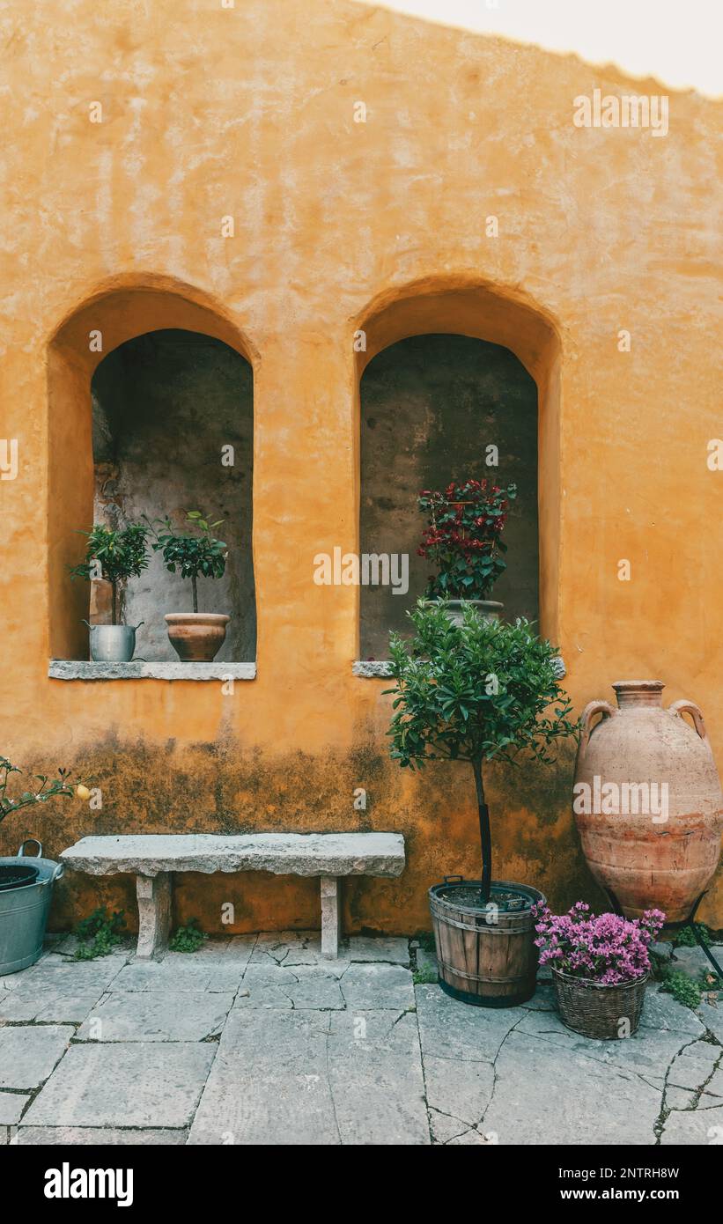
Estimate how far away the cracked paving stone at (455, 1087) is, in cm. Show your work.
Opposite edges: (425, 1086), (494, 1086)
Physical size ≈ 23.8 cm
Size in the image = 494 − 425 = 69 px
Focal length ≈ 730 px
Distance = focal length × physical size / size in the image = 730 × 23.8 / 69 = 251.8 cm
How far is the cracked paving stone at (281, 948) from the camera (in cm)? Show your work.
Opposite edges: (252, 950), (320, 947)
Physical size ≈ 34.4 cm
Size in the image = √((320 − 252)² + (950 − 947)²) = 68 px
Distance = focal length × physical size / size in the image = 730 × 34.4 / 68 = 369.3 cm
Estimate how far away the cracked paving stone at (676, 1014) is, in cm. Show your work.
Opposite edges: (641, 1017), (705, 1028)
Physical size ≈ 27.8 cm
Size in the image = √((705 − 641)² + (1028 − 1017)²) = 65 px
Distance = focal length × physical size / size in the image = 730 × 27.8 / 65 = 312.2 cm
